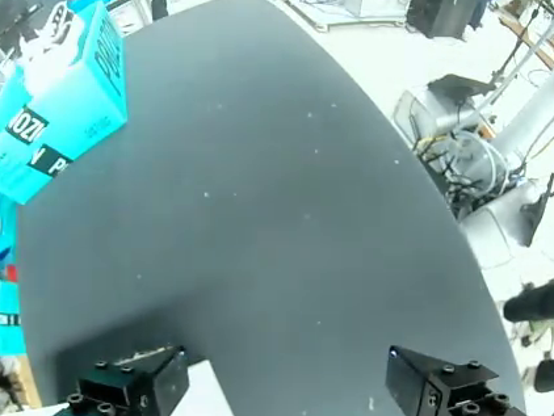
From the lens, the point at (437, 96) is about 38 in away.
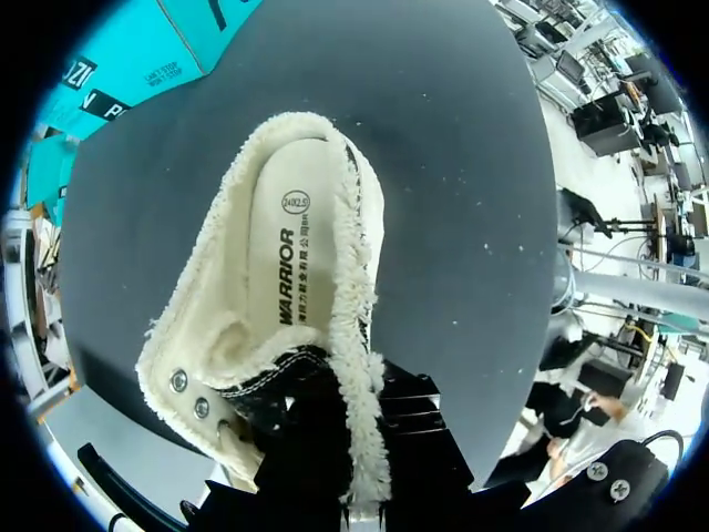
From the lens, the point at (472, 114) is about 6 in away.
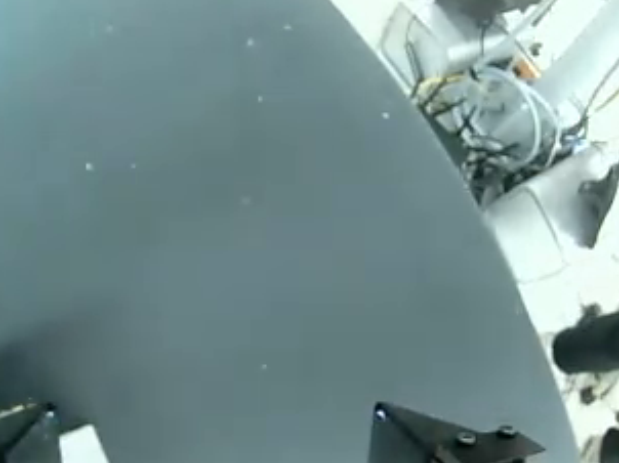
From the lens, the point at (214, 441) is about 10 in away.
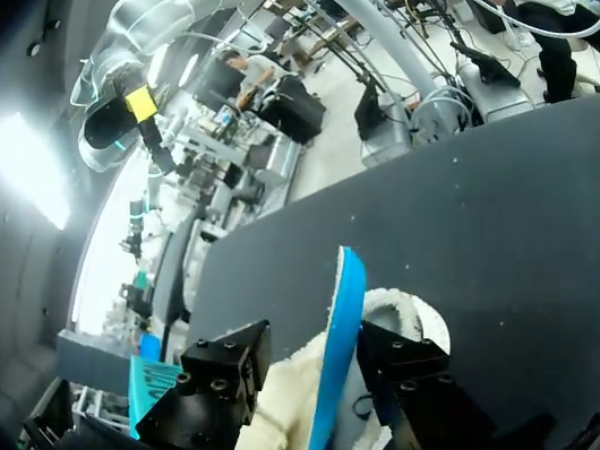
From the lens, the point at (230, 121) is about 88 in away.
